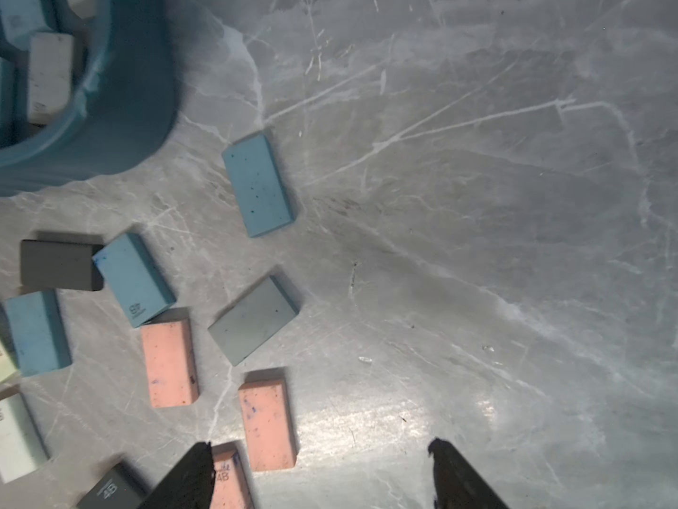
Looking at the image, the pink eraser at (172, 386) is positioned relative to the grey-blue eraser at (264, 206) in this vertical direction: down.
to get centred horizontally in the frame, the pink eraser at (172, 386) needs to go right.
